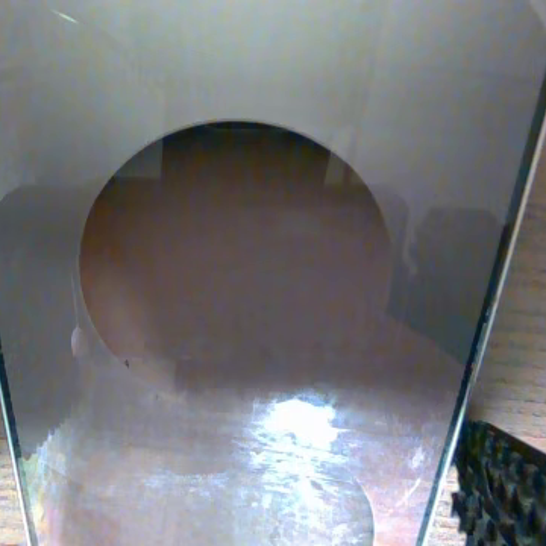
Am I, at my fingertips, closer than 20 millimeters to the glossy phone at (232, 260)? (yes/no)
No.

